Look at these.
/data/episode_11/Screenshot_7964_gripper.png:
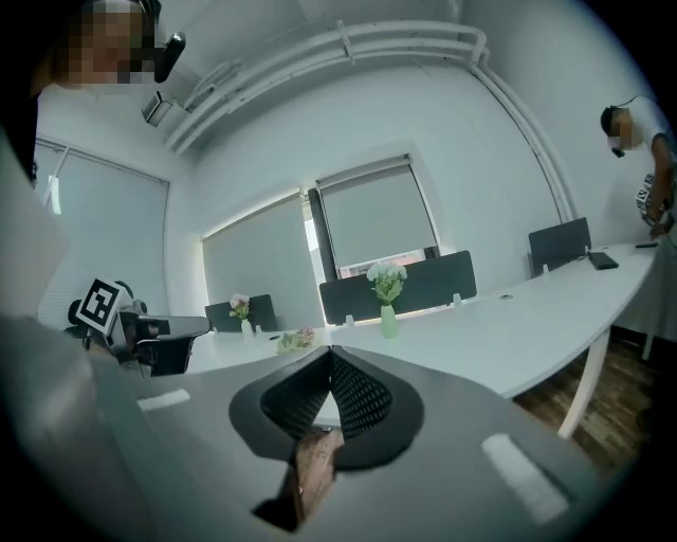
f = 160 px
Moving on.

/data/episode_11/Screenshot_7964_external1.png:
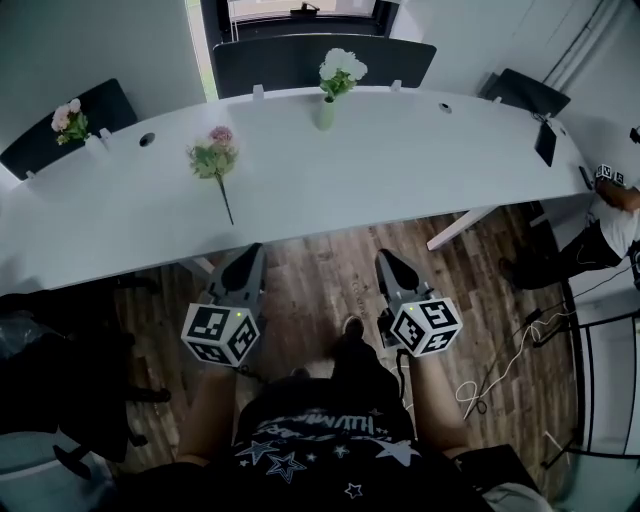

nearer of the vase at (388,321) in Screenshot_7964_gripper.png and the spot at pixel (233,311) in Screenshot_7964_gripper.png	The vase at (388,321) in Screenshot_7964_gripper.png
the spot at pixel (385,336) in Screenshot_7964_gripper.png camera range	0.552 m
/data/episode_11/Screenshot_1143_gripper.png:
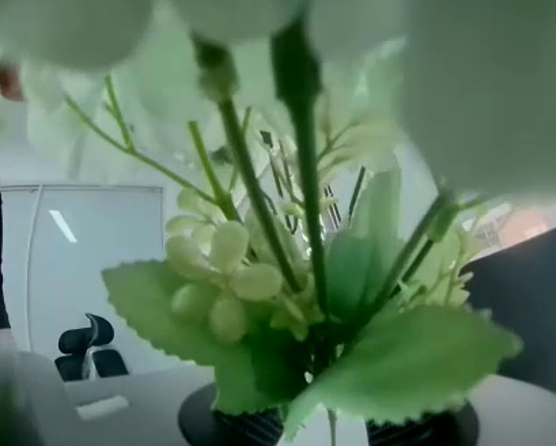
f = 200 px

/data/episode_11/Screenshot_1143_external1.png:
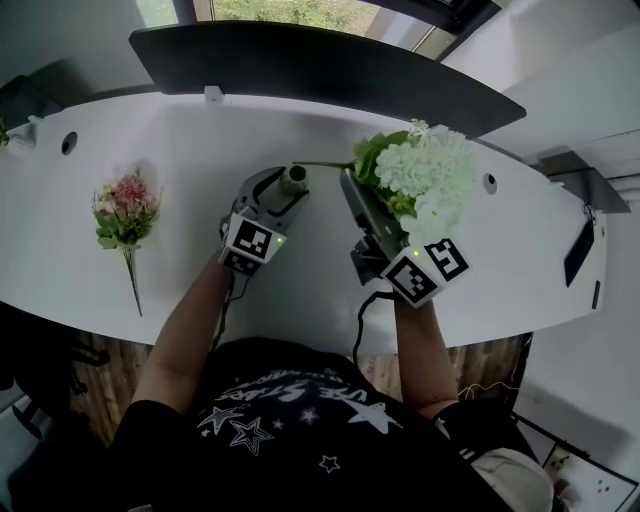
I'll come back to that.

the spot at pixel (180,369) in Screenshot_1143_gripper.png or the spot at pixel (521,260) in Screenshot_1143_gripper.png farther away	The spot at pixel (180,369) in Screenshot_1143_gripper.png
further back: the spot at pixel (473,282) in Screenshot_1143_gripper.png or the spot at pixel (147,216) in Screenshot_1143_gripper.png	The spot at pixel (147,216) in Screenshot_1143_gripper.png
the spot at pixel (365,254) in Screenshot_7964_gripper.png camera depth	1.043 m
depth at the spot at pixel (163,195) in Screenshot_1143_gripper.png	1.930 m
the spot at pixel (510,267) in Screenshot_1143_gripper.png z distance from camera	0.125 m
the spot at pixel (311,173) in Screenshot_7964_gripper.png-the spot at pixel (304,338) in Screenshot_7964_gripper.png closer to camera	The spot at pixel (304,338) in Screenshot_7964_gripper.png
